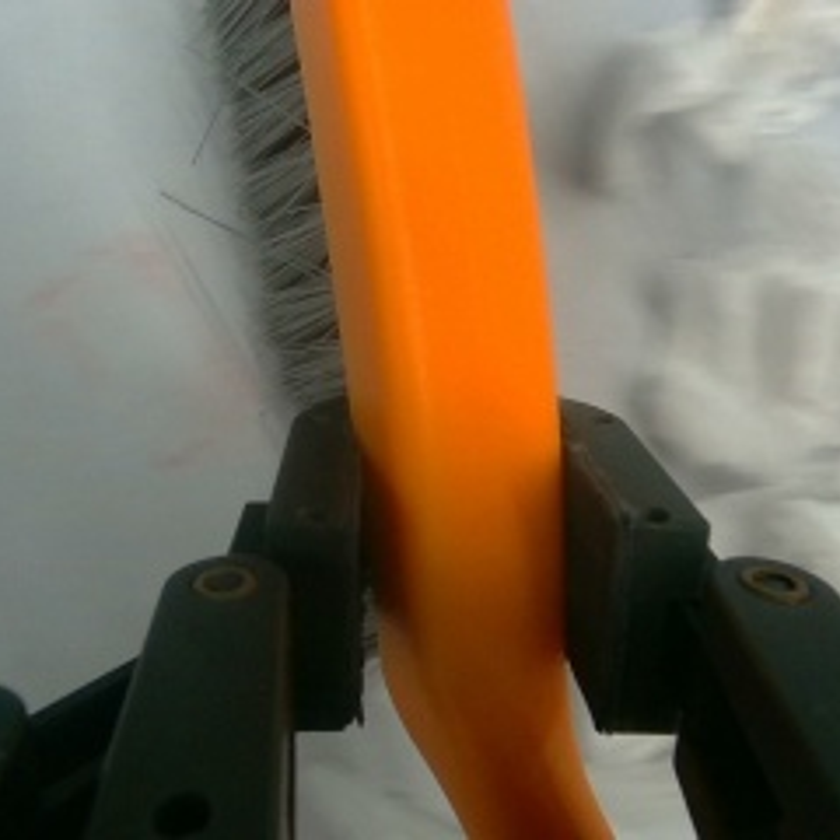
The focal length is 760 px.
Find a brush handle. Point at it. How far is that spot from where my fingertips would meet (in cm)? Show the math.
Where the fingertips would meet: pixel (443, 463), depth ≈ 11.2 cm
Brush handle: pixel (439, 264), depth ≈ 8.1 cm
Forward = object depth - fingertip depth = 8.1 - 11.2 = -3.1 cm
Right of the fingertips ≈ -0.3 cm
Down from the fingertips ≈ -2.3 cm
Total distance = sqrt(forward^2 + right^2 + down^2) = sqrt((-3.1)^2 + (-0.3)^2 + (-2.3)^2) = 3.9 cm
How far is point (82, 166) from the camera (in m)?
0.153
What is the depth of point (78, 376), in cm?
15.0
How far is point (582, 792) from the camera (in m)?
0.093
